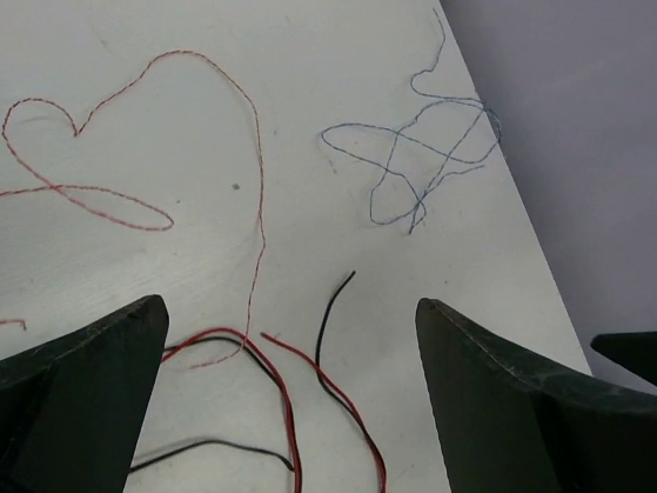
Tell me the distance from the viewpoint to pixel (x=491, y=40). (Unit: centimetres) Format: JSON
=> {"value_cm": 63.9}
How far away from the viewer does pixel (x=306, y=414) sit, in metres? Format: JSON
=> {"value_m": 0.415}
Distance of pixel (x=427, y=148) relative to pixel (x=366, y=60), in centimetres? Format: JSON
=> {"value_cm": 12.4}
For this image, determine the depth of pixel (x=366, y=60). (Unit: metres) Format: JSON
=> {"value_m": 0.529}
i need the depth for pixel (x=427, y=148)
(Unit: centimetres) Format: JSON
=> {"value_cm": 55.7}
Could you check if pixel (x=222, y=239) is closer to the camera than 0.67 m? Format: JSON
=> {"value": true}
